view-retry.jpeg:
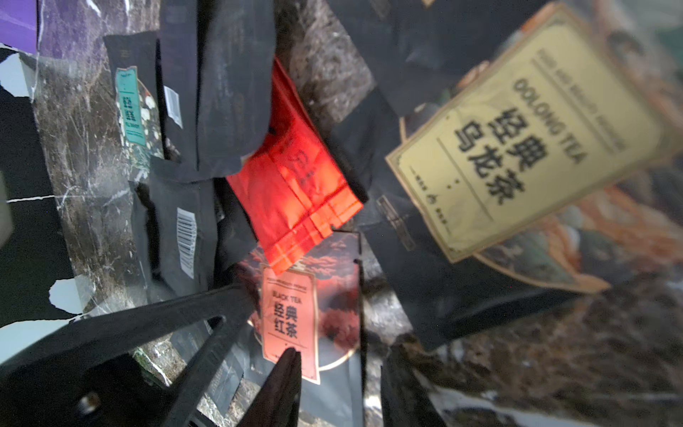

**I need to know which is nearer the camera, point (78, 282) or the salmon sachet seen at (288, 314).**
the salmon sachet seen at (288, 314)

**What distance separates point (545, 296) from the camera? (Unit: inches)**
about 2.6 in

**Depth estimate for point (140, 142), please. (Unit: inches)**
about 7.1 in

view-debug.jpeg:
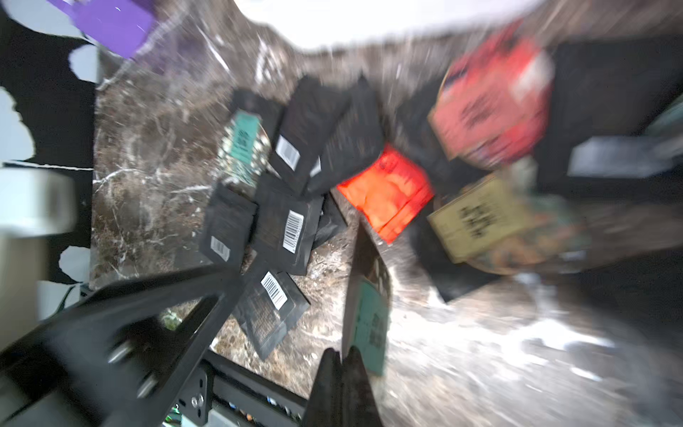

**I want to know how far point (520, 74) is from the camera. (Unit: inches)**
about 6.2 in

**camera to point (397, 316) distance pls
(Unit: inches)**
about 7.7 in

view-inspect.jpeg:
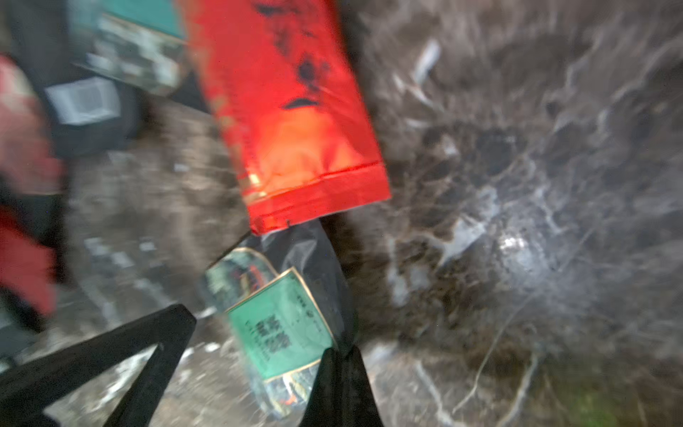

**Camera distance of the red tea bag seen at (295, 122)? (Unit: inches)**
about 3.0 in

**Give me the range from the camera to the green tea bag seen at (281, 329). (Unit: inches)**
about 3.8 in

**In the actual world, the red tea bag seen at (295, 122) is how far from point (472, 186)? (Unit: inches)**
about 2.4 in

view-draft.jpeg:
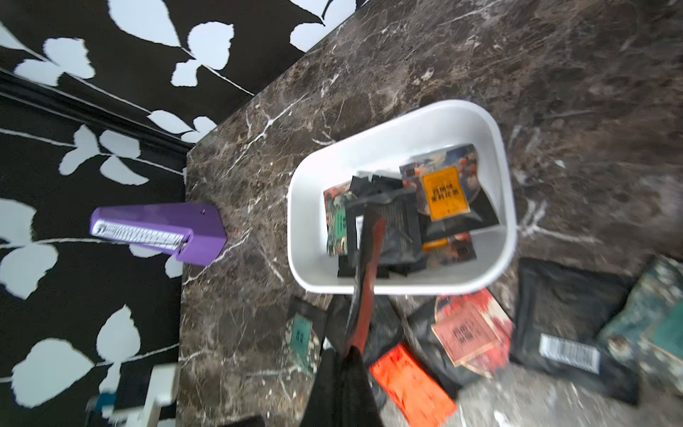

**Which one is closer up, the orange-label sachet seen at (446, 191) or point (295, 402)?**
the orange-label sachet seen at (446, 191)

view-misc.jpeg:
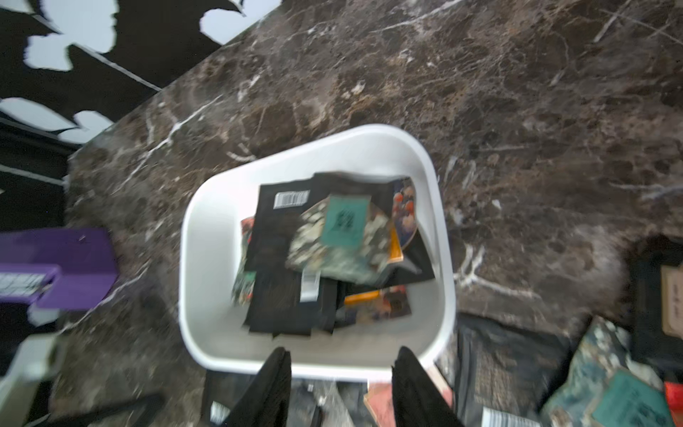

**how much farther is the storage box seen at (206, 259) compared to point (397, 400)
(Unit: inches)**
about 6.8 in

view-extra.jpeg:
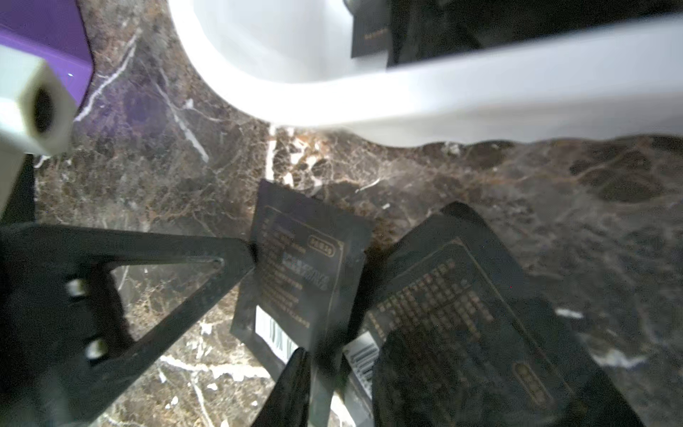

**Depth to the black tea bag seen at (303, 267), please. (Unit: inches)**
about 4.6 in

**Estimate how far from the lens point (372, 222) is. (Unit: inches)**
about 4.0 in

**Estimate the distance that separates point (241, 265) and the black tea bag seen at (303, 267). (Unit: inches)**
about 1.3 in

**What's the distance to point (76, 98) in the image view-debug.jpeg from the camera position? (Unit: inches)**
about 17.6 in

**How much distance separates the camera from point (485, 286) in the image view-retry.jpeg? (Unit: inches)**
about 2.9 in

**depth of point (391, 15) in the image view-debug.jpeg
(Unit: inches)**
about 7.5 in

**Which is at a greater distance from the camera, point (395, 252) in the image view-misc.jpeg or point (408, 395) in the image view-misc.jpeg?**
point (395, 252) in the image view-misc.jpeg

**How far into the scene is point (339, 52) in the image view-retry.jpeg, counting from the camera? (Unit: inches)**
about 3.4 in

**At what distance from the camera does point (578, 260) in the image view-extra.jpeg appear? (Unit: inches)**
about 2.9 in

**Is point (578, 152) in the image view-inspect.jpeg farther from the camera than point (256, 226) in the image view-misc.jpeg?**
no

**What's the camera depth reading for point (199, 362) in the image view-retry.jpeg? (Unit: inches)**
about 4.1 in

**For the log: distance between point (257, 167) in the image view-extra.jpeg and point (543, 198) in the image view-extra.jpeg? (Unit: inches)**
about 4.9 in

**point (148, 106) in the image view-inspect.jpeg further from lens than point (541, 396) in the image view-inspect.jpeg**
yes

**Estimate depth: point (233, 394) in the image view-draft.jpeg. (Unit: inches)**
about 17.0 in

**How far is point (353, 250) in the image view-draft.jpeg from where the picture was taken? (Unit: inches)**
about 11.6 in

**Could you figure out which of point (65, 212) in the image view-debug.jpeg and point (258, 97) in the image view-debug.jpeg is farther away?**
point (65, 212) in the image view-debug.jpeg

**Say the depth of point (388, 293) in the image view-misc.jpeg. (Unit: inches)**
about 8.2 in

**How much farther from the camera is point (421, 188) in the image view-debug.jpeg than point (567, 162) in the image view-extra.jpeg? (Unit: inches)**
4.3 in

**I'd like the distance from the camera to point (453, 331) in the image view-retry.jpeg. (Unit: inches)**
about 3.2 in

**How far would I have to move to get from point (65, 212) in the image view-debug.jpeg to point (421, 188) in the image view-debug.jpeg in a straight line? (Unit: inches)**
about 25.1 in

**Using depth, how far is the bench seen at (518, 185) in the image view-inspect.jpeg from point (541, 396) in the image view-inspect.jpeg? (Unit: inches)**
about 3.0 in

